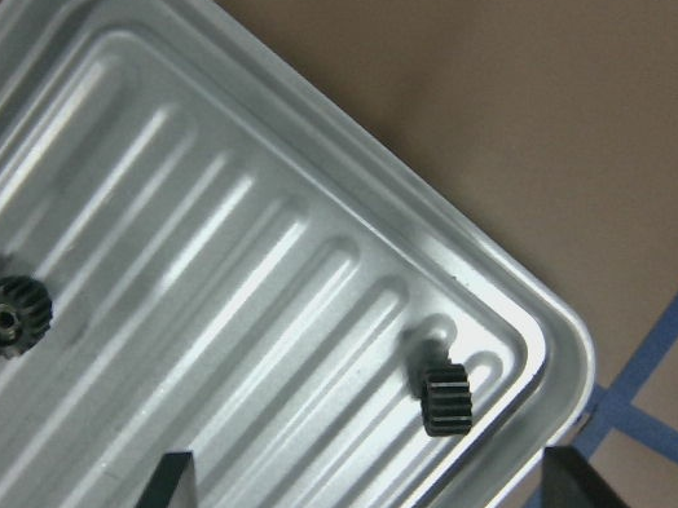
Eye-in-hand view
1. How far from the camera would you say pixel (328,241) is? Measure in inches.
8.4 inches
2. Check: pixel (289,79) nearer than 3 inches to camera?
No
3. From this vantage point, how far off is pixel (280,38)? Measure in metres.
0.201 metres
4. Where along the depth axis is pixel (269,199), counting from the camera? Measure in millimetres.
209 millimetres
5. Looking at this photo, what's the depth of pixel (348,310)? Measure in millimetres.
221 millimetres
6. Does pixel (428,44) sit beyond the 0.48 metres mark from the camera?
No
